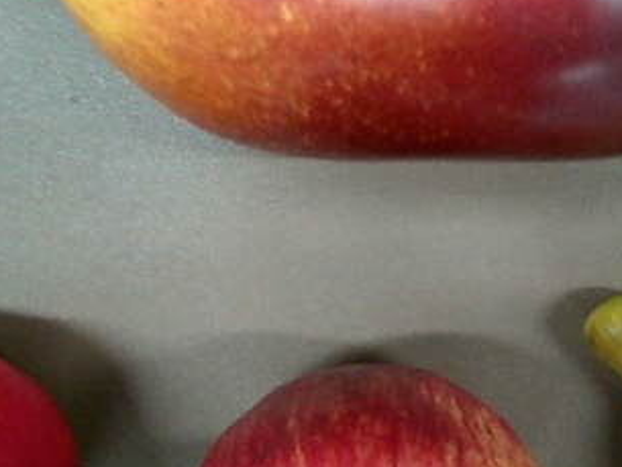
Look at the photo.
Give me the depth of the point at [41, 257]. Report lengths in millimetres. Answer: Around 187mm.
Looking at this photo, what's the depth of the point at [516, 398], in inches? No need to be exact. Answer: Looks like 7in.
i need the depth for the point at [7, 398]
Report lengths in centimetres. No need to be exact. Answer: Its depth is about 16cm.
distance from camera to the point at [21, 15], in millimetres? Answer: I'd say 180mm.
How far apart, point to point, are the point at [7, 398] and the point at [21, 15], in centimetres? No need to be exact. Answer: Around 8cm.
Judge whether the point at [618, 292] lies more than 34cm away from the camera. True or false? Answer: False
